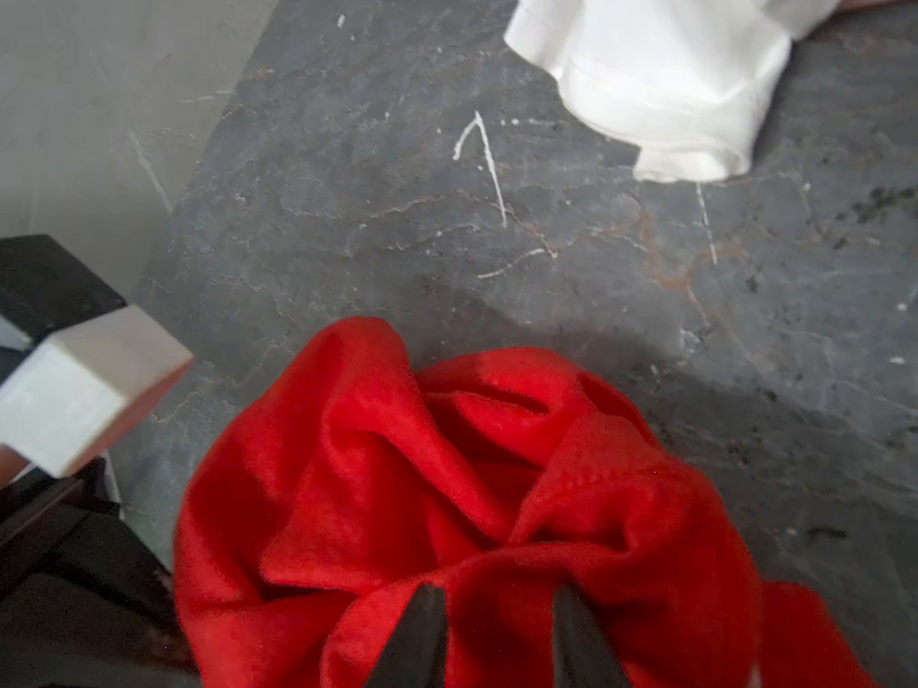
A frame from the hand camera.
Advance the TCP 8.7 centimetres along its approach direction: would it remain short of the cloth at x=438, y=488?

no

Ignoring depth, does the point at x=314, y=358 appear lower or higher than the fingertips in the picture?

higher

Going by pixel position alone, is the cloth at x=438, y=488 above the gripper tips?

yes

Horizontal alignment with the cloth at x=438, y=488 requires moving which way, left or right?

left

